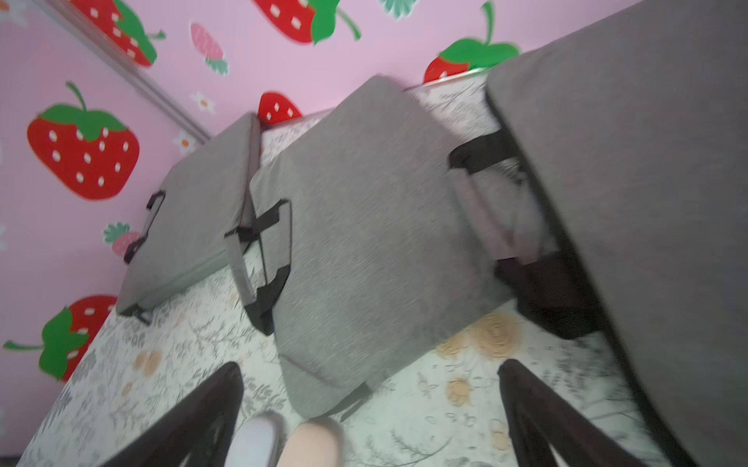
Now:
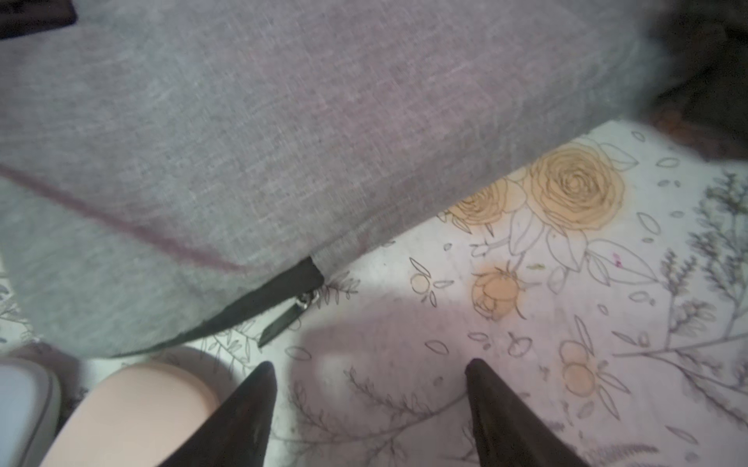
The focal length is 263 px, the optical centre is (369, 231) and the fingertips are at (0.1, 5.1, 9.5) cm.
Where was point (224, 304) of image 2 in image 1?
[339, 401]
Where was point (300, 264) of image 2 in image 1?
[361, 384]
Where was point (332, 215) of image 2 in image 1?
[370, 366]
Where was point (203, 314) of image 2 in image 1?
[334, 404]
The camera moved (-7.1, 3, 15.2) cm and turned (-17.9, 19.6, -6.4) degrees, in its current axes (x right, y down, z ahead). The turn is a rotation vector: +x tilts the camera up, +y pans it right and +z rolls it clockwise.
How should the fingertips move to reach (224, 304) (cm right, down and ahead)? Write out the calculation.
Same point in image 1: (339, 401)
Lens distortion: small, but non-square pixels can throw off triangulation
Depth by eye ~ 8.2 cm
Right of the camera ~ -4.5 cm
Down from the camera ~ 2.1 cm
From the fingertips = (right, down, depth) - fingertips = (-4.5, 2.1, 8.2) - (0.1, 5.1, 9.5) = (-4.6, -3.0, -1.3) cm
Is that point where the fingertips would close? no
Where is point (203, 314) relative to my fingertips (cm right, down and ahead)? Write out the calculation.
Same point in image 1: (334, 404)
Lens distortion: small
With the camera's turn undone = (334, 404) rotated by (17.9, -19.6, 6.4) degrees = (231, 306)
Disparity in x = 231 - 203 = 28 px
Pixels from centre = 231 - 369 = -138 px
Depth = (focal length * move right - pixels from centre * move ahead) / disparity = (263 * (-7.1) - (-138) * 15.2) / 28 = (-1867.3 - (-2097.6)) / 28 = 230.3 / 28 = 8.2 cm
Right of the camera ~ -5.2 cm
Down from the camera ~ 2.4 cm
From the fingertips = (right, down, depth) - fingertips = (-5.2, 2.4, 8.2) - (0.1, 5.1, 9.5) = (-5.3, -2.7, -1.3) cm
Is that point where the fingertips would close? no
